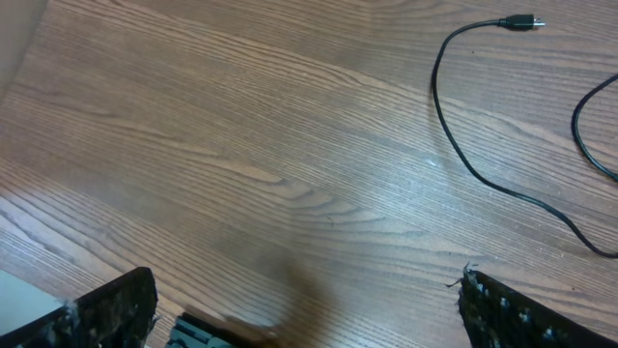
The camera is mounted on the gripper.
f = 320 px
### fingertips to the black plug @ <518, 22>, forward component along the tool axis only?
The black plug @ <518, 22>: 349 millimetres.

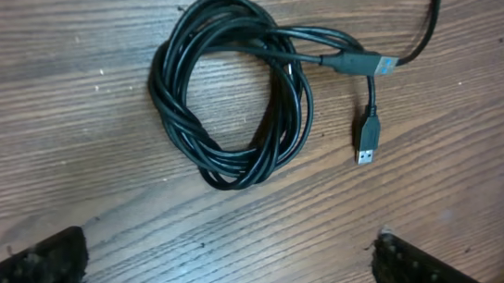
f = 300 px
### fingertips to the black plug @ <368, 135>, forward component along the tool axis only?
The black plug @ <368, 135>: 140 millimetres.

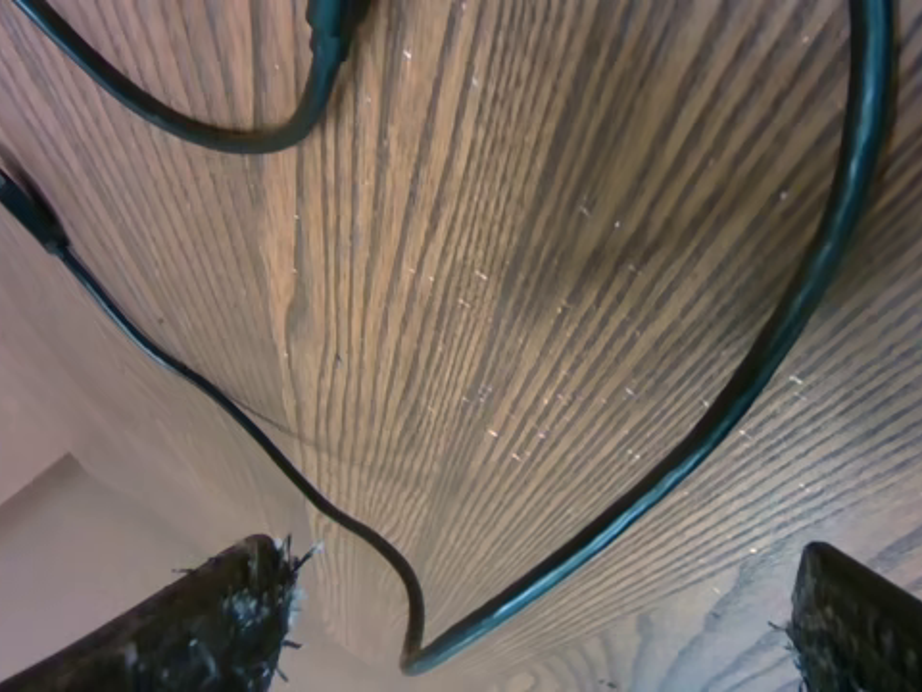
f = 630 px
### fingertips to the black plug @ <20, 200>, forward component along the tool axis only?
The black plug @ <20, 200>: 156 millimetres.

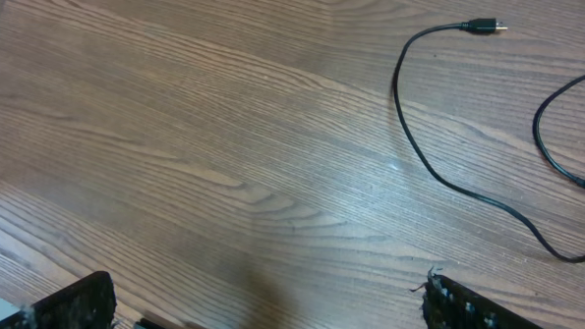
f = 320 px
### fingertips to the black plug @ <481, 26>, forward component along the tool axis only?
The black plug @ <481, 26>: 352 millimetres.

